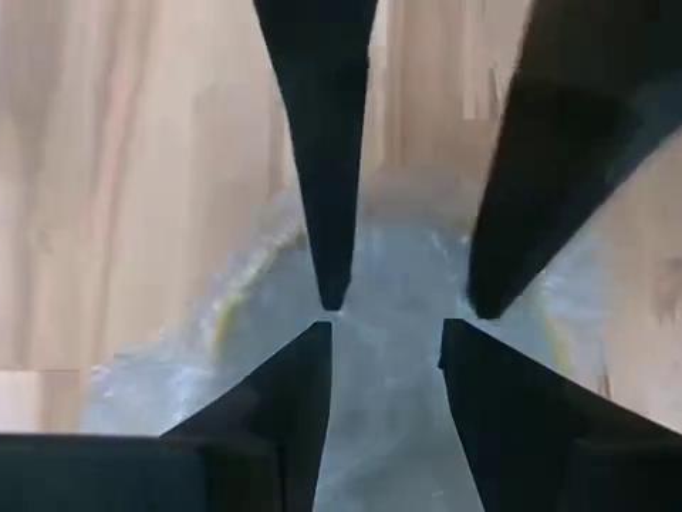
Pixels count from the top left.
### Where along the depth axis is point (482, 224), counting from the camera? (Unit: m)
0.112

### How far from the camera would you say point (517, 354) is? (Unit: m)
0.085

### Depth reading at point (584, 377)? (Unit: m)
0.218

### Who's farther from the camera here, point (644, 367) or point (530, 179)?
point (644, 367)

### Tell me the distance from the viewpoint to point (137, 125). (Unit: m)
0.217

